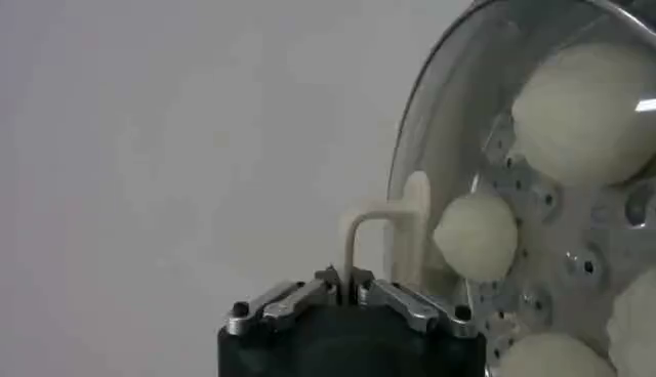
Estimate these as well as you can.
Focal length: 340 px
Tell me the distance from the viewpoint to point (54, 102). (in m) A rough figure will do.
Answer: About 0.49 m.
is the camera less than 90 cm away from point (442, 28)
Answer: Yes.
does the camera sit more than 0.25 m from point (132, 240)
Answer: Yes.
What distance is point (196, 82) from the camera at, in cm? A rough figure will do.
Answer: About 49 cm.
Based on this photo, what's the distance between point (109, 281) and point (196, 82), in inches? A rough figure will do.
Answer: About 14 in.
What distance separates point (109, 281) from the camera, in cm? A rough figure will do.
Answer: About 54 cm.
